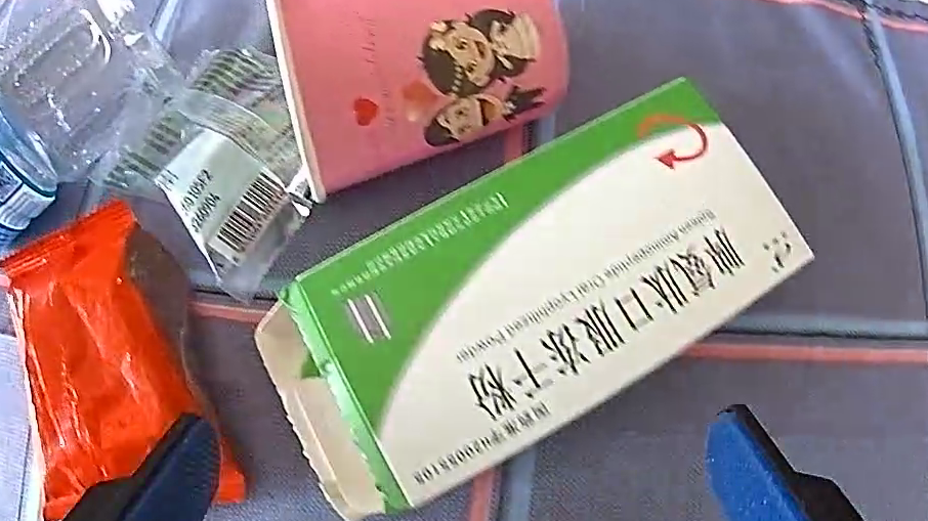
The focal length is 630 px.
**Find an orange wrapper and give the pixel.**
(103, 344)

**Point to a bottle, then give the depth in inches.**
(1, 139), 6.9 in

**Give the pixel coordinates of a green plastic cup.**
can't see any green plastic cup

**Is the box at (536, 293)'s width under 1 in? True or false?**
false

